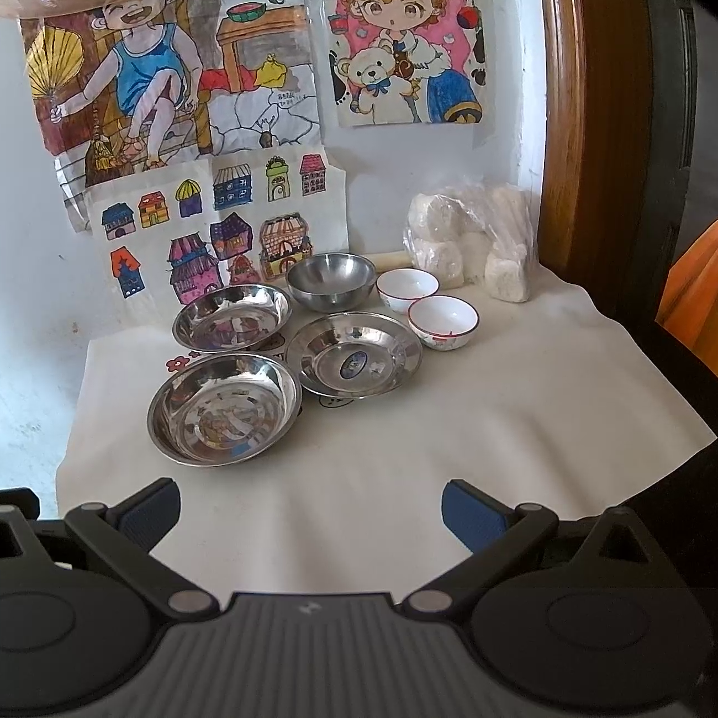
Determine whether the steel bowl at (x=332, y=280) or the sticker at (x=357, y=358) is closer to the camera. The sticker.
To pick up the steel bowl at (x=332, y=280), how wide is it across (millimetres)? 122 millimetres.
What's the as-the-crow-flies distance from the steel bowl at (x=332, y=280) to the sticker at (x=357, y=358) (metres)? 0.150 metres.
